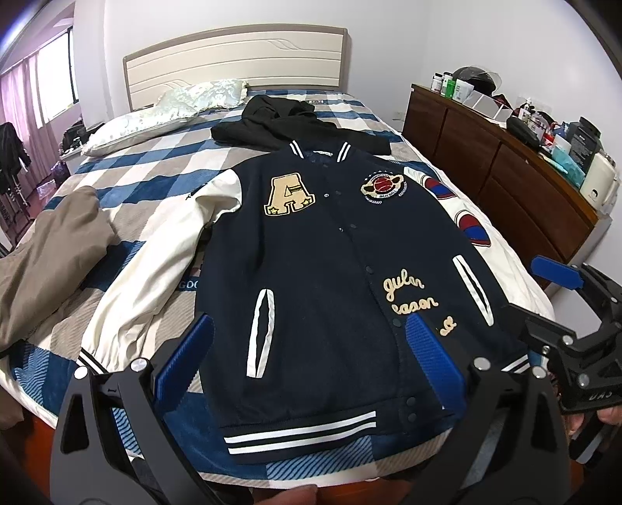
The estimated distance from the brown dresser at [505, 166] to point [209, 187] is 100.5cm.
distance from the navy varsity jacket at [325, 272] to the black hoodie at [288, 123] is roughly 61.3cm
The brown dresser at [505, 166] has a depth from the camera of 64.4cm.
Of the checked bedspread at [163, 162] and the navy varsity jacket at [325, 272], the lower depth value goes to the navy varsity jacket.
